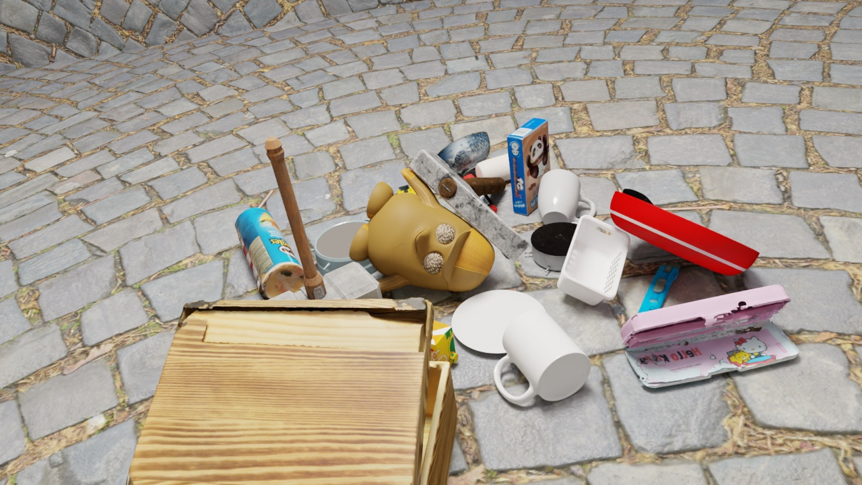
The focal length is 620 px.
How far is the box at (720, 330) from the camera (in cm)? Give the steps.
Edge pixels: (621, 336), (790, 300)
Actual size across the view ≈ 21.5 cm
Size in the image = sqrt((790 - 621)^2 + (336 - 300)^2) = 173 px
Distance = focal length * actual size / size in the image = 620 * 21.5 / 173 = 77.1 cm
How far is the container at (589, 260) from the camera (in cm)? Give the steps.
Edge pixels: (608, 223), (581, 301)
Actual size across the view ≈ 11.9 cm
Size in the image = sqrt((608 - 581)^2 + (301 - 223)^2) = 83 px
Distance = focal length * actual size / size in the image = 620 * 11.9 / 83 = 88.9 cm
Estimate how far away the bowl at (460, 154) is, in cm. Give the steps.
Edge pixels: (447, 164), (488, 134)
Actual size across the view ≈ 10.1 cm
Size in the image = sqrt((488 - 447)^2 + (164 - 134)^2) = 51 px
Distance = focal length * actual size / size in the image = 620 * 10.1 / 51 = 122.8 cm
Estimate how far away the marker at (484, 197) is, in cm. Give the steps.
Edge pixels: (466, 174), (497, 211)
Actual size across the view ≈ 9.2 cm
Size in the image = sqrt((497 - 466)^2 + (211 - 174)^2) = 48 px
Distance = focal length * actual size / size in the image = 620 * 9.2 / 48 = 118.8 cm
